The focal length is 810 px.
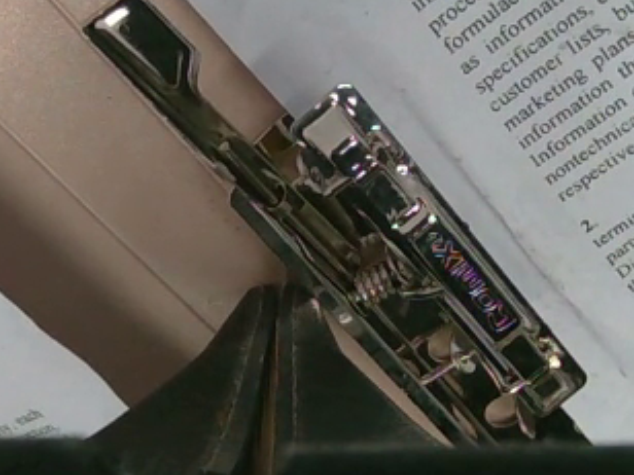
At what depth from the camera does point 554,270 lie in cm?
15.1

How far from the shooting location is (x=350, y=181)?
12.7cm

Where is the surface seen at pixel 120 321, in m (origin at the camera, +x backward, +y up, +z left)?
(-0.153, -0.016, 0.037)

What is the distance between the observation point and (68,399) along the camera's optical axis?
6.38 inches

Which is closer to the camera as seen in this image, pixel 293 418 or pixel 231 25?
pixel 293 418

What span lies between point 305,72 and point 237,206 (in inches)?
0.95

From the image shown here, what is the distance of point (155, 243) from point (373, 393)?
0.07 metres

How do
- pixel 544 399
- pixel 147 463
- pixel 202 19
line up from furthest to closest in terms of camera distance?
pixel 544 399, pixel 202 19, pixel 147 463

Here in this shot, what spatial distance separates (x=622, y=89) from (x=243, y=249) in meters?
0.07

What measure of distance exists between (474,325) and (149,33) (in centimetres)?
7.2

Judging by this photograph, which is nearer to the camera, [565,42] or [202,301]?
[565,42]

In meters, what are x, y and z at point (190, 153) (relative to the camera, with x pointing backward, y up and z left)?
(-0.135, 0.014, 0.021)

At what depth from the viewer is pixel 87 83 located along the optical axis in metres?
0.13

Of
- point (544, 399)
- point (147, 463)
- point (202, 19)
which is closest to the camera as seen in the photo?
point (147, 463)

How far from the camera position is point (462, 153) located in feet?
0.45

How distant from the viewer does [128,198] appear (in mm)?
140

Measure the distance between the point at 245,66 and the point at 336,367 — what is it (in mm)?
53

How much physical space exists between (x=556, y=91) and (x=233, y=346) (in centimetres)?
6.8

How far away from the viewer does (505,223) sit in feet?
0.48

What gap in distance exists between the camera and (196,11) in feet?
0.41

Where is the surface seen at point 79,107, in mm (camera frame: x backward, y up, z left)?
(-131, 21, 39)

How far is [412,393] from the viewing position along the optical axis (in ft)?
0.49

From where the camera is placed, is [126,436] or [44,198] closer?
[126,436]
